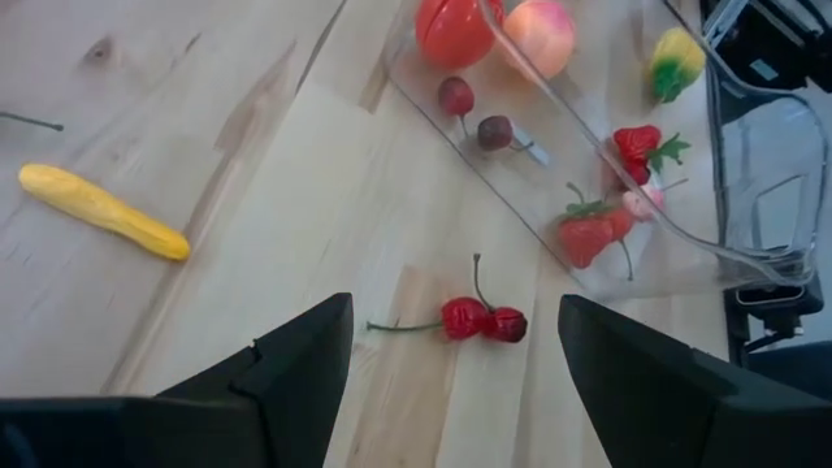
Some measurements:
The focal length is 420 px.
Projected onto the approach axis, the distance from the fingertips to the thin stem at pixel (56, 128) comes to 3.4 inches.
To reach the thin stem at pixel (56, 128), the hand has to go left.
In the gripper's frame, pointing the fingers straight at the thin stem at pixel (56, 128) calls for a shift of 6.5 inches to the left and 1.5 inches up.
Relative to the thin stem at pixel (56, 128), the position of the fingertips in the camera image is lower.
